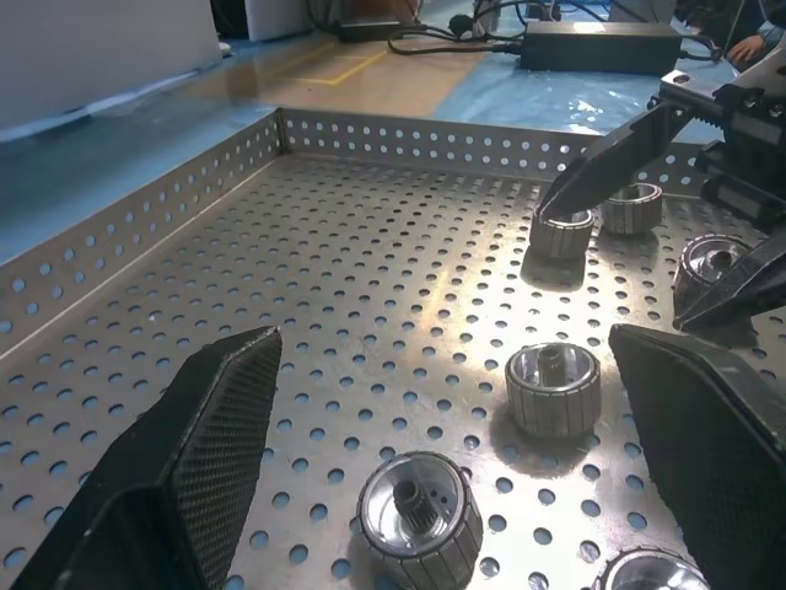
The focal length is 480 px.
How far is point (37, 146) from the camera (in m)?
0.461
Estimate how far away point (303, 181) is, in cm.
38.7
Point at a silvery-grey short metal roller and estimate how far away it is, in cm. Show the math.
Location: (553, 377)
Edge pixels: (550, 343), (556, 436)
Apparent span = sqrt((556 - 550)**2 + (436 - 343)**2) = 93 px
Physical span ~ 3.6 cm
Distance = focal length * physical span / apparent span = 480 * 3.6 / 93 = 18.6 cm
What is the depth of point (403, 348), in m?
0.232
